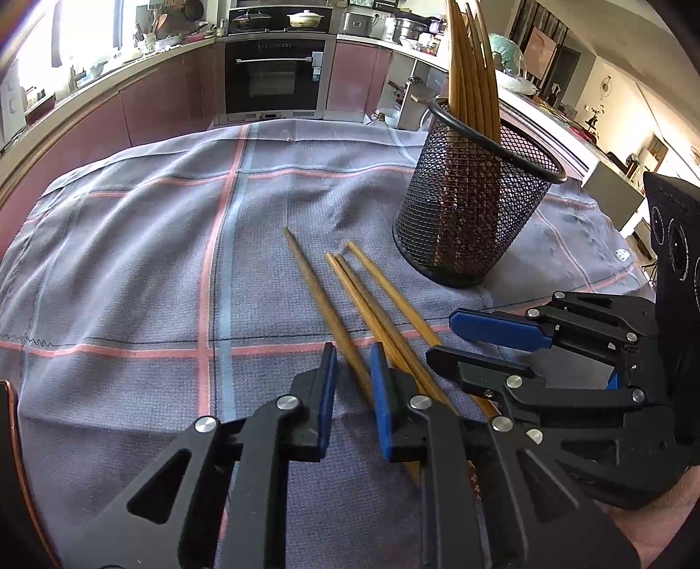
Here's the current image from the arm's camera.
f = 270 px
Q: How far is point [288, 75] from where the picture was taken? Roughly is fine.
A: around 158 cm
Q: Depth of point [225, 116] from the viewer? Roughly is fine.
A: around 172 cm
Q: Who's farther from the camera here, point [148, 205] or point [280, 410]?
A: point [148, 205]
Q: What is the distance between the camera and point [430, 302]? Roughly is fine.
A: around 16 cm
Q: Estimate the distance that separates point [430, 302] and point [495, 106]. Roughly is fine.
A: around 14 cm
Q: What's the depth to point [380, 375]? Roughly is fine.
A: around 10 cm
